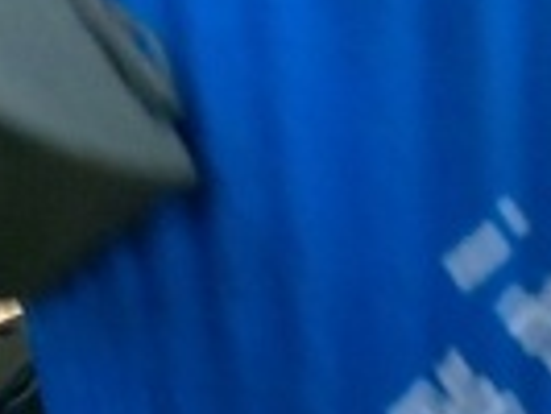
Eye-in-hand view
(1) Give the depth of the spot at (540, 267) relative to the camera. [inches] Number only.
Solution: 1.7
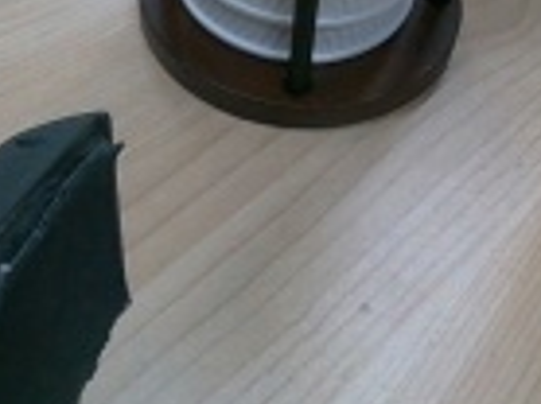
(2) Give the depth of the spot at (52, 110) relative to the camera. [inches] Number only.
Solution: 10.0
